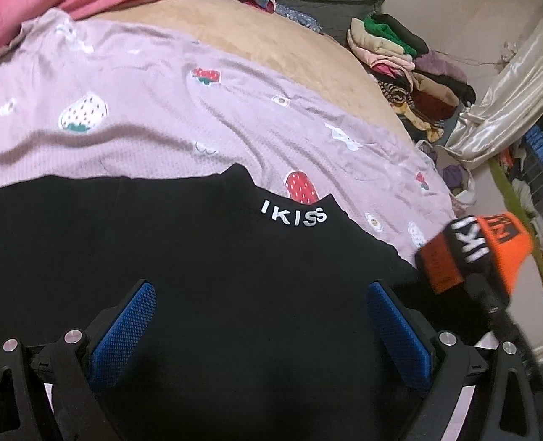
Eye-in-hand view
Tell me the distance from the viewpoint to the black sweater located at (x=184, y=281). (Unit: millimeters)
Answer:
Roughly 191 mm
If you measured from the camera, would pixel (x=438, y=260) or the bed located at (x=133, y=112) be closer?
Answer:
Pixel (x=438, y=260)
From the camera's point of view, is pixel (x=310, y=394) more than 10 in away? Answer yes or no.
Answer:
No
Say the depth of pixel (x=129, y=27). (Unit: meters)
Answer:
Roughly 0.355 m
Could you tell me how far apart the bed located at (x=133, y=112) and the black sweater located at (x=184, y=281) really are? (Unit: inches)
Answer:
Roughly 8.0 in
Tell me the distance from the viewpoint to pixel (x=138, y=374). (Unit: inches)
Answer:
Roughly 5.3 in
